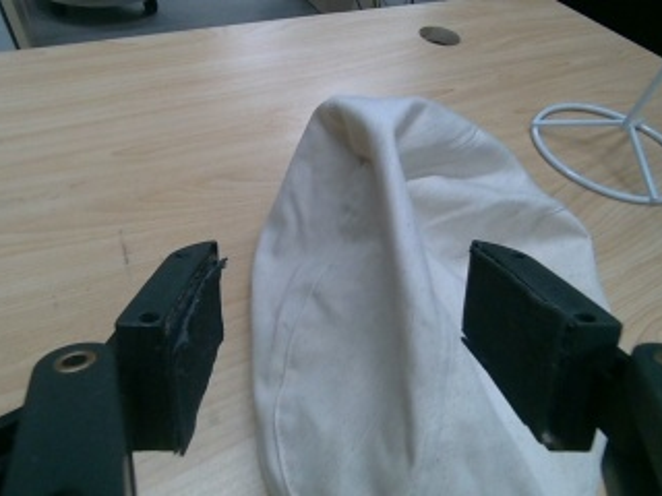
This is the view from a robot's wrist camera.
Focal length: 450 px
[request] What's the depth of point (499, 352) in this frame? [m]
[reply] 0.090 metres.
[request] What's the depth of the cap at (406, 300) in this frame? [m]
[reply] 0.175 metres.
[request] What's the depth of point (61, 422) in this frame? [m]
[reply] 0.052 metres.
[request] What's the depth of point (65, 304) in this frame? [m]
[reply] 0.243 metres.
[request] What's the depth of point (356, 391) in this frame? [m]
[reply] 0.191 metres.
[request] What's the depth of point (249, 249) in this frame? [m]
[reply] 0.289 metres.
